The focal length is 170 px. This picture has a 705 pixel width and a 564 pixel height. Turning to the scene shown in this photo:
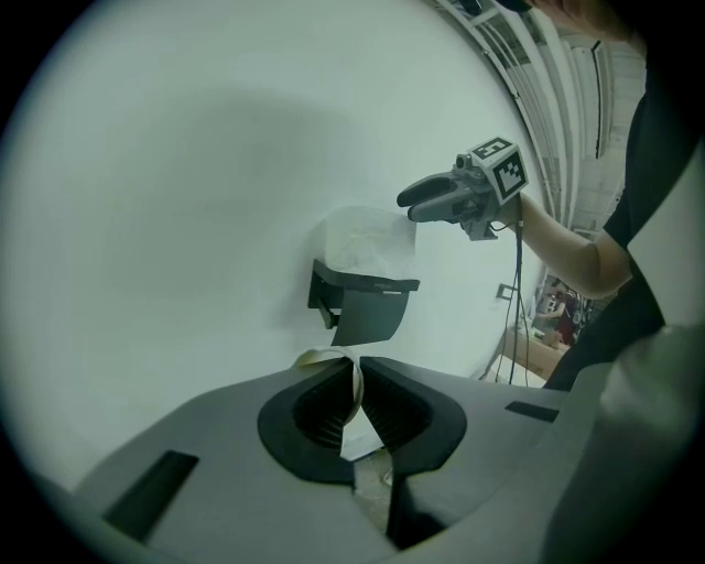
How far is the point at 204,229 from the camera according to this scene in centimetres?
19.6

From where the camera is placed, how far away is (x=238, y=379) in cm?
27.8

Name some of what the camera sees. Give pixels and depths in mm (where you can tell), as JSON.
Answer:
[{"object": "tube", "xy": [356, 379]}, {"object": "holder", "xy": [369, 304], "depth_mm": 262}]

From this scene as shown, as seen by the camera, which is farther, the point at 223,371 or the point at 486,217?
the point at 223,371

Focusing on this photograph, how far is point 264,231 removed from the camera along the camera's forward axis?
245 millimetres

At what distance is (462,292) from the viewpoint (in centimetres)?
60.6

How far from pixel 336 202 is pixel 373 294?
17.9 centimetres

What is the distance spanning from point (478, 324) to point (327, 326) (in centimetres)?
99.0

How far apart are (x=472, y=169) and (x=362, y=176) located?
19.4 centimetres

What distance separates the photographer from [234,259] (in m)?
0.23

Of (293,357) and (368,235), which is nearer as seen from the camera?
(368,235)

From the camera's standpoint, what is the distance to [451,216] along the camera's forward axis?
0.727 feet

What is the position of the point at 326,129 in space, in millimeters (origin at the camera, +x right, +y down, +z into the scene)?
(-46, -270, 236)

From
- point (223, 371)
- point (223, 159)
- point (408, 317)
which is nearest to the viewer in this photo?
point (223, 159)

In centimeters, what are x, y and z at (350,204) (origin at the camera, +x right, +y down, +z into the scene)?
(-0.3, -14.4, 30.0)

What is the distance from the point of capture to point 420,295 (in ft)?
1.53

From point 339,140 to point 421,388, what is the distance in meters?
0.36

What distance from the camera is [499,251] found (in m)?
0.76
